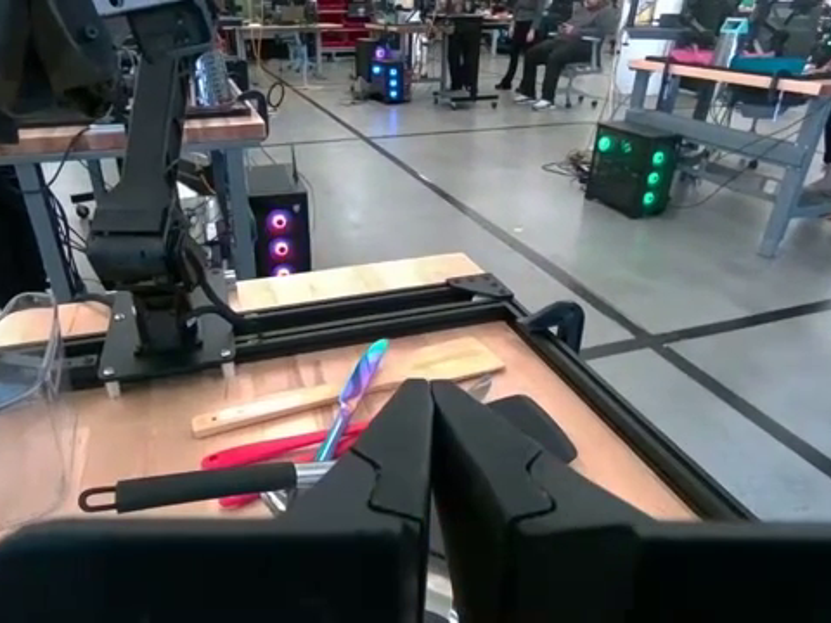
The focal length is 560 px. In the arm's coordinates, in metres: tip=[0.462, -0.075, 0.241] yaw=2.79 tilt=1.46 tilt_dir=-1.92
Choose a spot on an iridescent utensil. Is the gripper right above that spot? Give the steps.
Iridescent utensil: pixel (352, 390)
Spot straight below the gripper: below the picture
Error right in the picture ≈ -0.041 m
Error up in the picture ≈ 0.331 m
Picture right, in the arm's axes = (cos(yaw), sin(yaw)) = (cos(2.79), sin(2.79)) = (-0.939, 0.344)
Picture up, in the arm's axes = (-sin(yaw), cos(yaw)) = (-0.344, -0.939)
Move = error right × picture right + error up × picture up = -0.041 × (-0.939, 0.344) + 0.331 × (-0.344, -0.939) = (-0.075, -0.325) m
Goal = tip + move = (0.462, -0.075) + (-0.075, -0.325) = (0.387, -0.400) m
Distance to move = √((-0.075)² + (-0.325)²) = 0.334 m
Lined up (within 0.02 m)? 0.334 ≥ 0.02, so no
